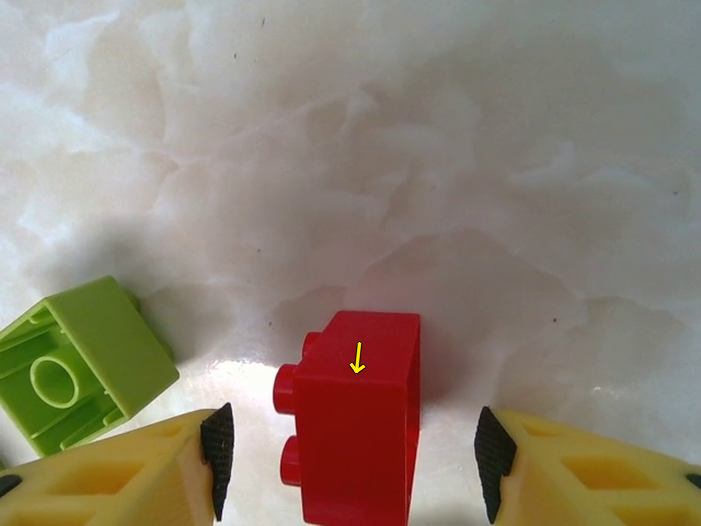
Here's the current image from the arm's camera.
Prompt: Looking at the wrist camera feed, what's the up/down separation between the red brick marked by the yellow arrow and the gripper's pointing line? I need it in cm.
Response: Up 2.5 centimeters.

